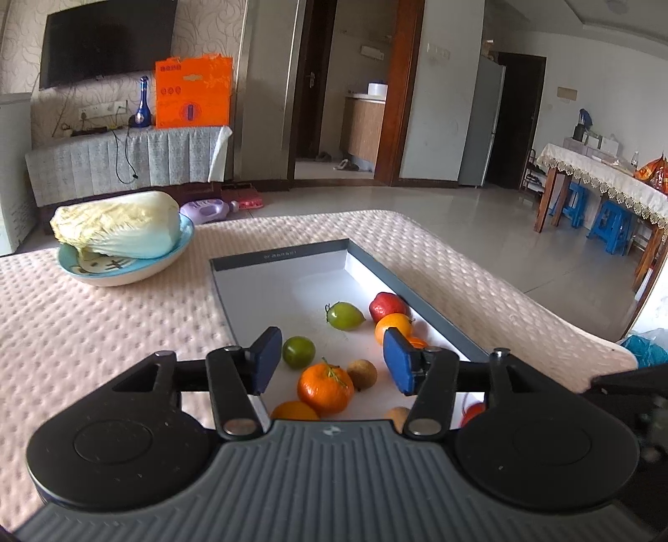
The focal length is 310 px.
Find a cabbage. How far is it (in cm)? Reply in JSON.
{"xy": [119, 227], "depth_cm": 31.0}
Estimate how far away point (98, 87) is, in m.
1.283
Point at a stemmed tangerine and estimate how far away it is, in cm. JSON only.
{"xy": [324, 387], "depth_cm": 19.7}
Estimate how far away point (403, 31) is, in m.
2.043
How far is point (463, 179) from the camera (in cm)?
308.9
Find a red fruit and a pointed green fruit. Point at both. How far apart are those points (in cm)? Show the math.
Red fruit: pixel (387, 304), depth ≈ 29.4 cm
Pointed green fruit: pixel (343, 315), depth ≈ 28.3 cm
Gap across the image ≈ 4.3 cm
Depth gap = 29.4 − 28.3 = 1.1 cm
Straight-line distance = √(gap across the image² + depth gap²) = √(4.3² + 1.1²) = 4.4 cm
